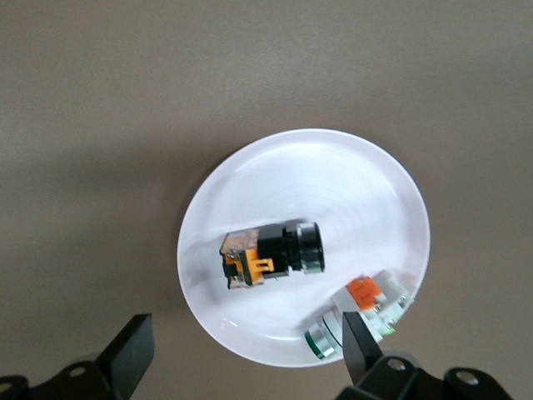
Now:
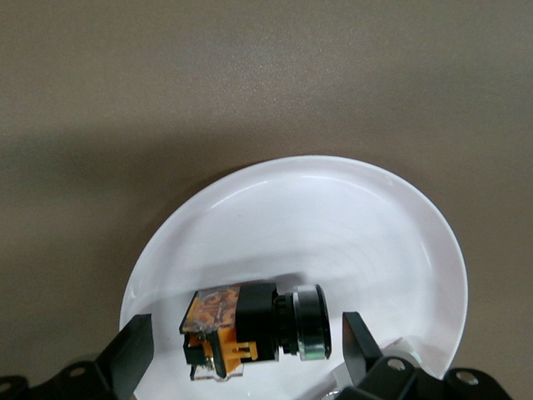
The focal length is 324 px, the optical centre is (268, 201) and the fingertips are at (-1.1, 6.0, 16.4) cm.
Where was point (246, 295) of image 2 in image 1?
[264, 230]
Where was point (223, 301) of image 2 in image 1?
[248, 237]
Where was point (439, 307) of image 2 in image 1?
[411, 243]
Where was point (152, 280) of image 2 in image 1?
[197, 225]
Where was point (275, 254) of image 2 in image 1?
[284, 205]
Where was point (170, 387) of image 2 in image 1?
[212, 306]
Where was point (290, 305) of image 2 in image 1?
[295, 236]
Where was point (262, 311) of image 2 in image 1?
[276, 238]
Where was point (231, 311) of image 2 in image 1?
[254, 240]
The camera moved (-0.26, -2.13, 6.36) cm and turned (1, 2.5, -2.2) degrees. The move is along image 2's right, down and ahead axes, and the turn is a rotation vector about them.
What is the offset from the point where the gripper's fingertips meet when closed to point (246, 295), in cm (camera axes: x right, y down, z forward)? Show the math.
Match in image 1: (264, 230)
Lens distortion: small
Corrected for the turn = (264, 230) rotated by (-1, -2.5, 2.2) degrees = (249, 235)
Shift in y = 235 - 295 = -60 px
Pixels from centre = 235 - 201 = 34 px
Depth = (focal length * move down - pixels from centre * move ahead) / shift = (324 * (-2.13) - 34 * 6.36) / (-60) = (-690.12 - 216.24) / (-60) = -906.36 / (-60) = 15.1 cm
Right of the camera = (x - centre x) * depth / focal length = (246 - 268) * 15.1 / 324 = -1.0 cm
Down from the camera = (y - centre y) * depth / focal length = (295 - 201) * 15.1 / 324 = 4.4 cm
Offset = (right, down, depth) - fingertips = (-1.0, 4.4, 15.1) - (-1.1, 6.0, 16.4) = (0.1, -1.6, -1.3) cm
Between the fingers? maybe
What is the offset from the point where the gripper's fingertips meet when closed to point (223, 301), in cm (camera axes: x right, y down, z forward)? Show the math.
Match in image 1: (248, 237)
Lens distortion: small
Corrected for the turn = (248, 237) rotated by (-1, -2.5, 2.2) degrees = (232, 242)
Shift in y = 242 - 301 = -59 px
Pixels from centre = 242 - 201 = 41 px
Depth = (focal length * move down - pixels from centre * move ahead) / shift = (324 * (-2.13) - 41 * 6.36) / (-59) = (-690.12 - 260.76) / (-59) = -950.88 / (-59) = 16.1 cm
Right of the camera = (x - centre x) * depth / focal length = (223 - 268) * 16.1 / 324 = -2.2 cm
Down from the camera = (y - centre y) * depth / focal length = (301 - 201) * 16.1 / 324 = 5.0 cm
Offset = (right, down, depth) - fingertips = (-2.2, 5.0, 16.1) - (-1.1, 6.0, 16.4) = (-1.1, -1.0, -0.3) cm
Between the fingers? maybe
